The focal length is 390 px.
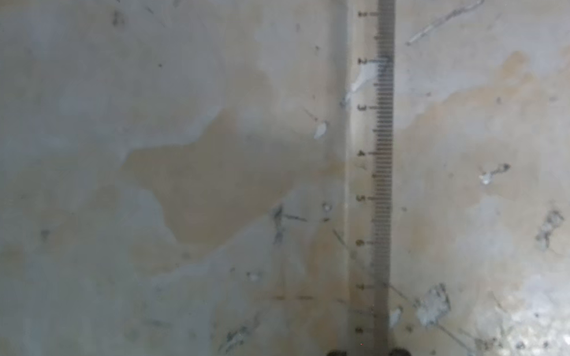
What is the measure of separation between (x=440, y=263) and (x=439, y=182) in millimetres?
19

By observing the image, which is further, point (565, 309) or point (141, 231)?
point (141, 231)

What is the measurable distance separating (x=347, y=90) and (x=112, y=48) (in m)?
0.059

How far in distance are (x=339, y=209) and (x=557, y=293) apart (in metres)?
0.058

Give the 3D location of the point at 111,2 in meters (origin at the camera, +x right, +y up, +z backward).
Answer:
(-0.041, 0.041, -0.105)

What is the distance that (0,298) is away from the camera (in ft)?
0.404

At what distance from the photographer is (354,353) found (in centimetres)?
10.1

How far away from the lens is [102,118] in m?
0.110

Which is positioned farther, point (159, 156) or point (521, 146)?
point (159, 156)

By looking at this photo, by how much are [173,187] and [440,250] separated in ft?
0.226

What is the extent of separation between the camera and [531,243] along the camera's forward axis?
0.086 metres

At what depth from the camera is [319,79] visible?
0.094 m

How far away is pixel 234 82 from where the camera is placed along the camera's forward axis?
0.328 ft

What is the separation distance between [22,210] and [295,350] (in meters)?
0.078

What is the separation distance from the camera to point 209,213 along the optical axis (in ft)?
0.347

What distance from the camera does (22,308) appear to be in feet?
0.400

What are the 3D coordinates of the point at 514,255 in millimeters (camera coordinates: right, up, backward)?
(57, -18, -87)

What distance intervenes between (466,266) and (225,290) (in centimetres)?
6.2

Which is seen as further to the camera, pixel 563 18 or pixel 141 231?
pixel 141 231

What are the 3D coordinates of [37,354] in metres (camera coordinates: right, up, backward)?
(-0.063, -0.043, -0.123)

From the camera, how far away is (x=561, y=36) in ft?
0.256
